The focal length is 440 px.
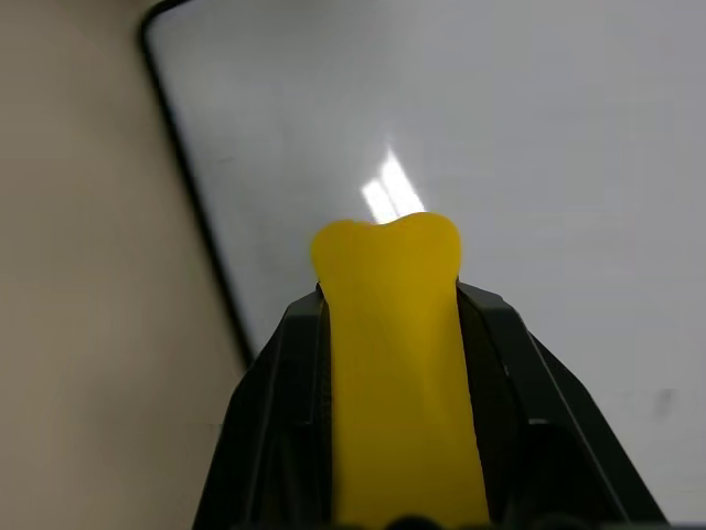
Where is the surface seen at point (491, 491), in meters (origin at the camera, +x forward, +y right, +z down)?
(0.070, 0.024, 0.037)

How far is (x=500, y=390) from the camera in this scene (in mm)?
67

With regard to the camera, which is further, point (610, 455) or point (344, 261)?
point (344, 261)

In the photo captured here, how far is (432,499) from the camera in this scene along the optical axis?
7.3cm

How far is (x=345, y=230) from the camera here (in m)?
0.094

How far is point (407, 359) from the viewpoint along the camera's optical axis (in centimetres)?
8.4

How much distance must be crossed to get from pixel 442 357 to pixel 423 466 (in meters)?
0.020

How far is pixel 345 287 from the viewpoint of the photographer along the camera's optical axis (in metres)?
0.089

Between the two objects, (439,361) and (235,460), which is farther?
(439,361)

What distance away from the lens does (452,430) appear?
0.077 metres

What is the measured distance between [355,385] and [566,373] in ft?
0.118

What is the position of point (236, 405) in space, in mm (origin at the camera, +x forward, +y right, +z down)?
(64, -16, 21)

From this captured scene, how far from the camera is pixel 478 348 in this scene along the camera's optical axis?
3.02 inches

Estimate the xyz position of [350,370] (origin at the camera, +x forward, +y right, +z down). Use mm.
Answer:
(84, 1, 20)

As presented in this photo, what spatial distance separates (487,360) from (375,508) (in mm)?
31

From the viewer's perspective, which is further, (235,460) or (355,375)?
(355,375)

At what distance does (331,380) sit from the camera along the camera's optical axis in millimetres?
80

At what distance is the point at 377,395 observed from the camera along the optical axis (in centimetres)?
8.0

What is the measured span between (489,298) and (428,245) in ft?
0.055

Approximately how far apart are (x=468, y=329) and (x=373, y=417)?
0.024 m

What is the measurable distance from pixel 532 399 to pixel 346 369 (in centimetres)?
3.4
